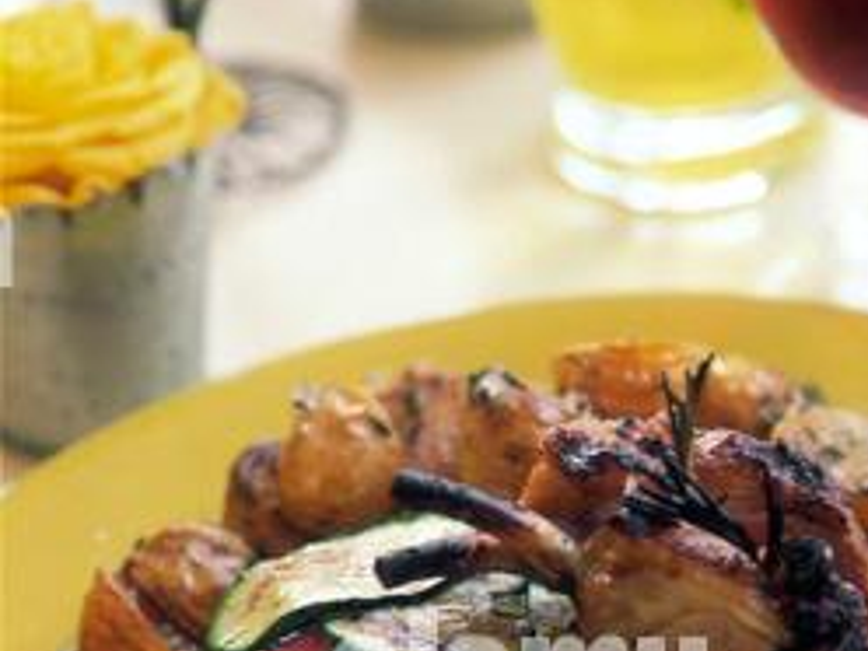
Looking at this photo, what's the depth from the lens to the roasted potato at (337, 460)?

Roughly 99.9 centimeters.

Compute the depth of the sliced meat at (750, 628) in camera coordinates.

Estimated at 89.2 centimeters.

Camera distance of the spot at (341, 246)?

About 125.8 centimeters.

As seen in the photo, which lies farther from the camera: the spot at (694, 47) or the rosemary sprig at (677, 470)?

The farther one is the spot at (694, 47).

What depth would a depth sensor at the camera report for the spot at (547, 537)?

That's 92.3 centimeters.

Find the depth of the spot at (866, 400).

Somewhere near 104.4 centimeters.

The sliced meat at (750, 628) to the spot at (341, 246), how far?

The distance is about 39.9 centimeters.

